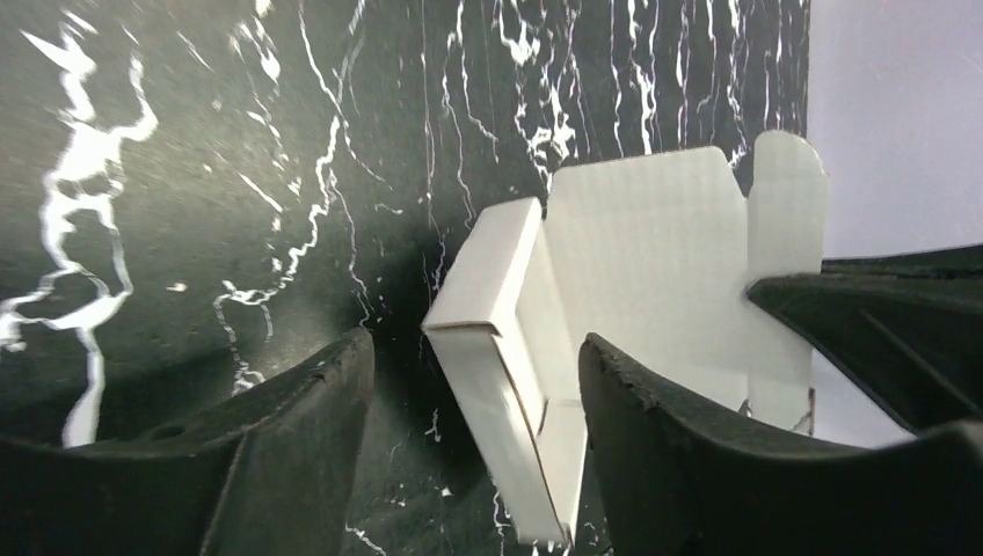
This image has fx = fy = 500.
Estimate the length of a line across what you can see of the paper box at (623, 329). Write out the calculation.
True size ≈ 14.6 cm
Edges: (460, 404), (821, 240)
Size in the image = √((821 − 460)² + (404 − 240)²) = 397 px
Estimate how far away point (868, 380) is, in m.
0.193
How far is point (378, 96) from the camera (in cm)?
20.4
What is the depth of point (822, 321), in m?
0.193
